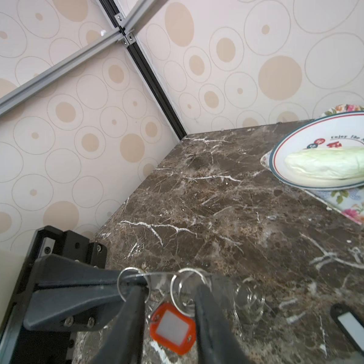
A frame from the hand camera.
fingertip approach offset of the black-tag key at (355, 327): 57 millimeters
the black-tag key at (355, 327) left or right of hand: right
